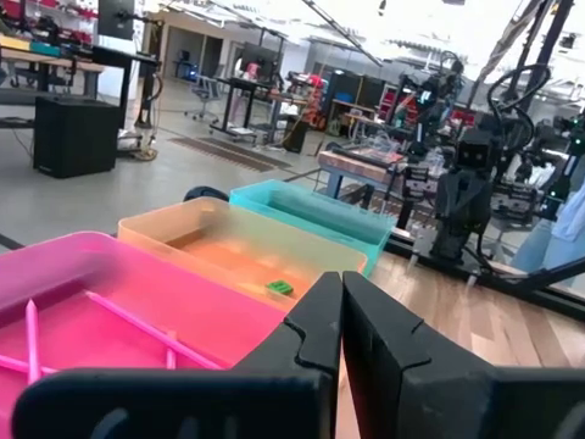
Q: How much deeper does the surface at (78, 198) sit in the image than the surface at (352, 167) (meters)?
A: 0.95 metres
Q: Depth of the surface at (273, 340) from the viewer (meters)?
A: 0.07 metres
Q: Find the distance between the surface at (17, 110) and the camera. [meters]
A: 3.73 metres
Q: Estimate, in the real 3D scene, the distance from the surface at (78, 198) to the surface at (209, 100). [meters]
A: 2.83 metres
